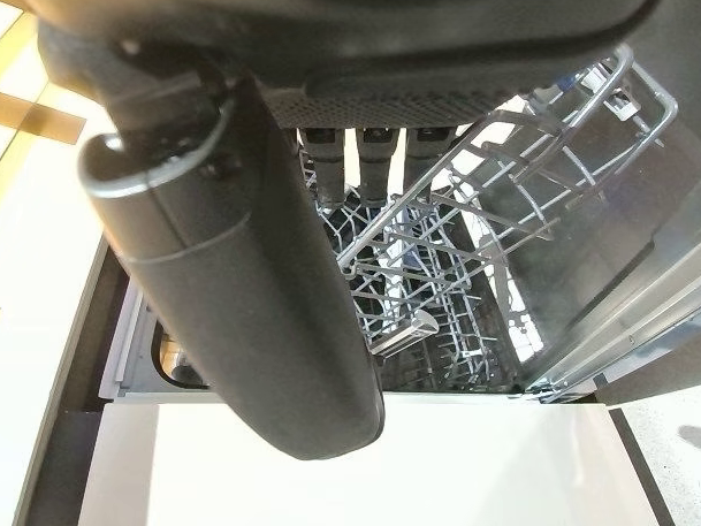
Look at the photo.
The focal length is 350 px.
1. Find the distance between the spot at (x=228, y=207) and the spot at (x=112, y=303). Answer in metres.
0.298 metres
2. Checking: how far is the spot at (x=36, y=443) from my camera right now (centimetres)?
20.3 centimetres
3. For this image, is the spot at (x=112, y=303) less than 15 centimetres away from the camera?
no
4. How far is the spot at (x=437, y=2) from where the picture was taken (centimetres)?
4.0 centimetres
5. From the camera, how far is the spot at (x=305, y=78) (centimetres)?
5.0 centimetres
